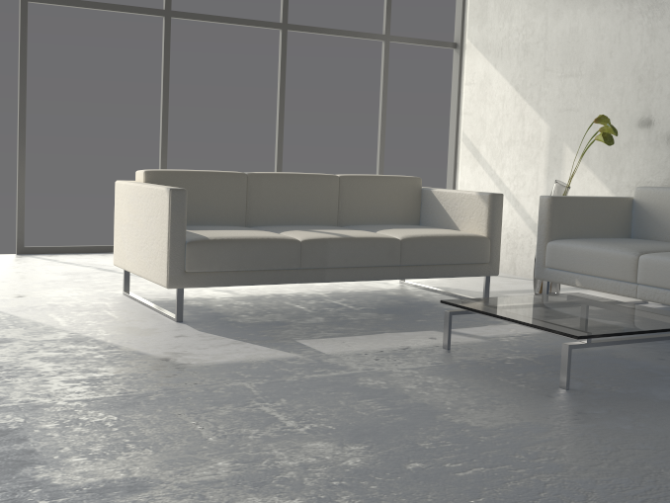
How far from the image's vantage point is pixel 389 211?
5059 millimetres

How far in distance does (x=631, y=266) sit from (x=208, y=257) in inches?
76.6

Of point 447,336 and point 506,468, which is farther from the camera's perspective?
point 447,336

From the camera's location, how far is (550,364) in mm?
3412

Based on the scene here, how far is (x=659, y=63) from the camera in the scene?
16.4 ft

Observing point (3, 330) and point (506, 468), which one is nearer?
point (506, 468)

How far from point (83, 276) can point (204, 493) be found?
132 inches

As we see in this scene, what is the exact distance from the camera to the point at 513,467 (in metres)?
2.24

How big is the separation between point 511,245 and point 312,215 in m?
1.81

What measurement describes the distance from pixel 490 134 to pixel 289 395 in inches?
152

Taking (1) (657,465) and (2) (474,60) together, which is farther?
(2) (474,60)

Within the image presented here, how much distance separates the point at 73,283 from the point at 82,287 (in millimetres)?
147

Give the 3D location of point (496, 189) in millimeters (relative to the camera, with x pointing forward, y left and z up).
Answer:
(6155, -1112, 433)

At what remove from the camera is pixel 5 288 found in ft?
14.8

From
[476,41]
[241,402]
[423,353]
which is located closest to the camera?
[241,402]

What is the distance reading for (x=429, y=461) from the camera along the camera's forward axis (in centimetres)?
225

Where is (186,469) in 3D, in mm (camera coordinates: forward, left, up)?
(2081, 354, -519)

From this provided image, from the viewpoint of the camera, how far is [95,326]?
12.0ft

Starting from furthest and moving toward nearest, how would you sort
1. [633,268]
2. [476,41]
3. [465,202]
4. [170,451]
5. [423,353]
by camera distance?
1. [476,41]
2. [465,202]
3. [633,268]
4. [423,353]
5. [170,451]

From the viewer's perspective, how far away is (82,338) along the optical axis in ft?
11.2

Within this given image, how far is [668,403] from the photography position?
2.93m

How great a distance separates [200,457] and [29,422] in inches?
21.0

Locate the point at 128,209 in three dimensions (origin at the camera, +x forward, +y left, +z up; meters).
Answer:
(4.22, 1.01, 0.21)
